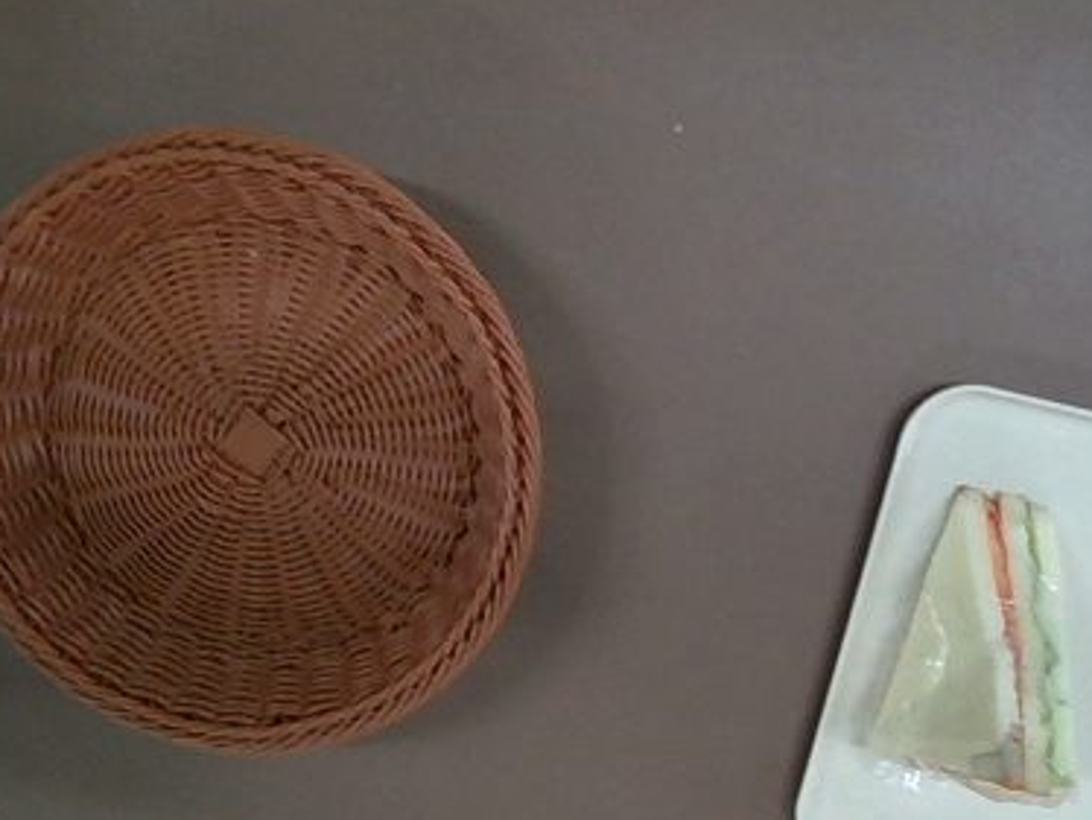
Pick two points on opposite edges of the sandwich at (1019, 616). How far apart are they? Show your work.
Actual size ≈ 14.2 cm
Edge pixels: (962, 783), (1051, 526)
Size in pixels = √((1051 - 962)² + (783 - 526)²) = 272 px
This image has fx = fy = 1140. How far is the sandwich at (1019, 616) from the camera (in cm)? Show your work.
Distance from the camera = focal length × actual size / size in pixels = 1140 × 14.2 / 272 = 59.5 cm
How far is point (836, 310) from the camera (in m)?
0.548
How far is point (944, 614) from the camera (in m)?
0.574
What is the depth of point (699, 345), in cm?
55.5
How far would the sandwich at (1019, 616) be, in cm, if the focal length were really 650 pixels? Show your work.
Distance from the camera = focal length × actual size / size in pixels = 650 × 14.2 / 272 = 33.9 cm
